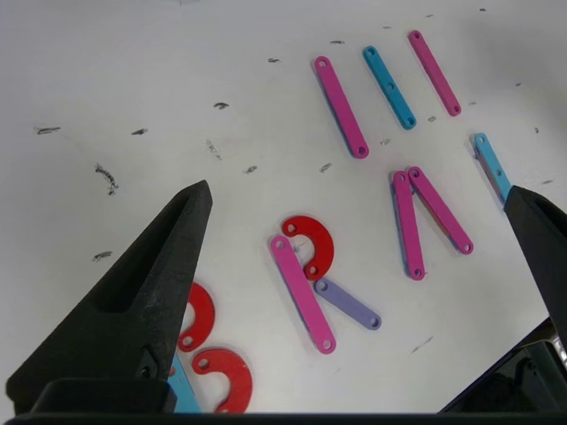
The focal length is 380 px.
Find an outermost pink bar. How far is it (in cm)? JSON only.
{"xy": [281, 248], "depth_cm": 39.8}
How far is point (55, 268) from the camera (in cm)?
32.9
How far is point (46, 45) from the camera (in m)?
0.36
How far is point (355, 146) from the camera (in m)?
0.45
